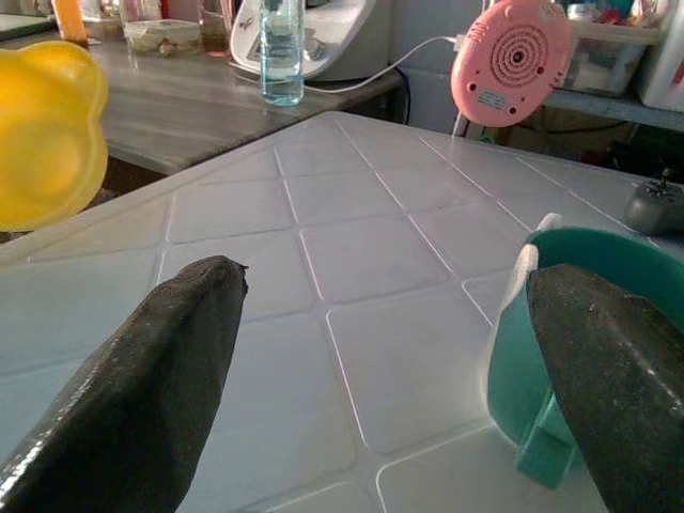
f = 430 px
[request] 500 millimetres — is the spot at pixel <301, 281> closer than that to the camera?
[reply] Yes
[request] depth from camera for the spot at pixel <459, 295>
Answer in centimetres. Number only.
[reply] 29.8
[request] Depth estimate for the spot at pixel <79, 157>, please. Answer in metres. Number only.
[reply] 0.268
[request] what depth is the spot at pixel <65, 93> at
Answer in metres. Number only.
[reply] 0.271
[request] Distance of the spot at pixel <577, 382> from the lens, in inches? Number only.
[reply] 3.2
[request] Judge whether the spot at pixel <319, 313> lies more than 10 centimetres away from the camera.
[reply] Yes
